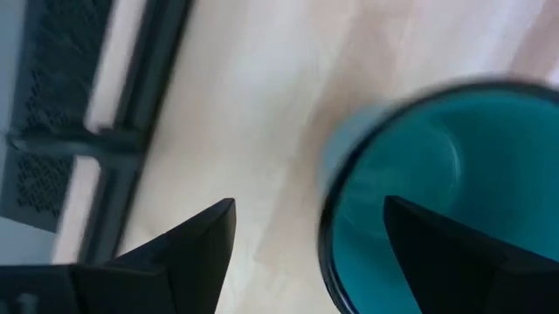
Would lining up on the teal-blue handled mug at x=437, y=192 mean heading right?
yes
How far does the hand need to go straight ahead to be even with the teal-blue handled mug at x=437, y=192?
7.1 centimeters
